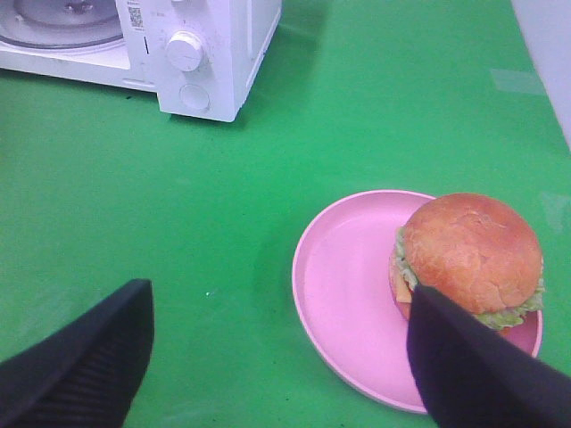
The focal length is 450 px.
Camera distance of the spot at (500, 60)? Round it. 0.66 m
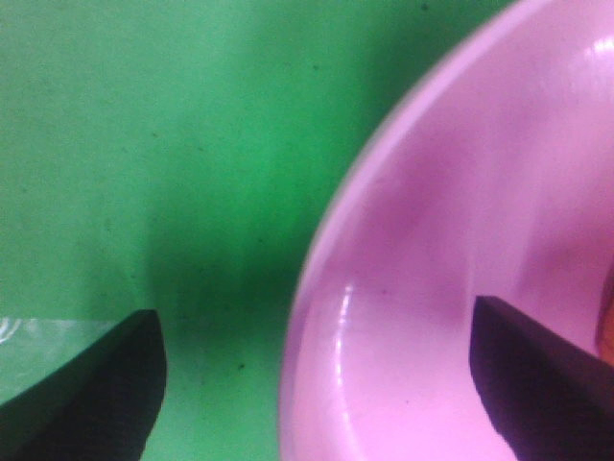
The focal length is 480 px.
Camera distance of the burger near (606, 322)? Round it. 0.14 m
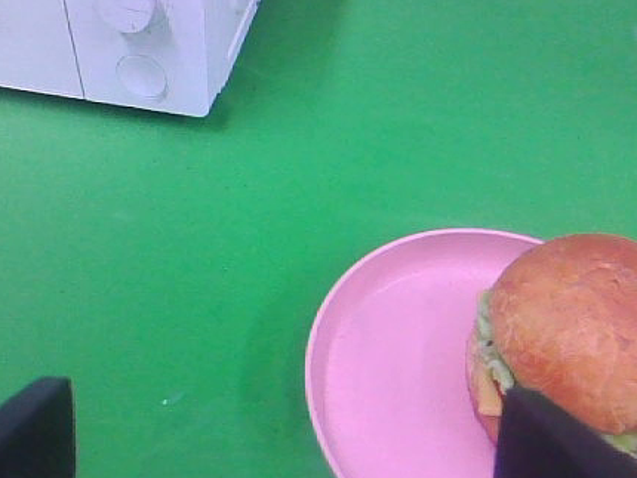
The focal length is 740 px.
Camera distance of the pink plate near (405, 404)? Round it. 0.38 m
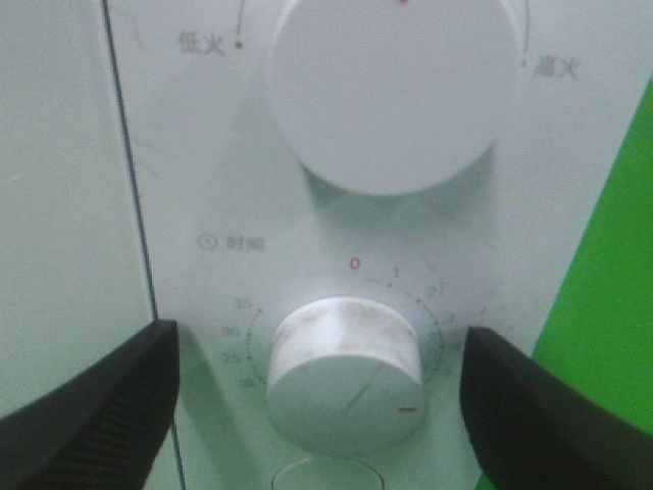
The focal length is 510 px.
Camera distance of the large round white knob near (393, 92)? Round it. 0.08 m
